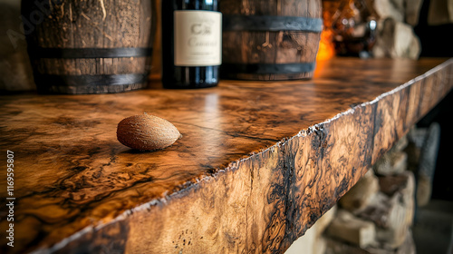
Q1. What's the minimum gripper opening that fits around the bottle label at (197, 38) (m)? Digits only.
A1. 0.074

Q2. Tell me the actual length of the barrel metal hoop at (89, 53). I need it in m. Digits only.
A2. 0.155

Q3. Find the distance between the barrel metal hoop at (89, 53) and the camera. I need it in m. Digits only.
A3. 0.736

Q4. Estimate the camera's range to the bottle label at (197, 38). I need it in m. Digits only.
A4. 0.795

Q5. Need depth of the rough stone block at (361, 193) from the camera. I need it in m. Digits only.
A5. 1.420

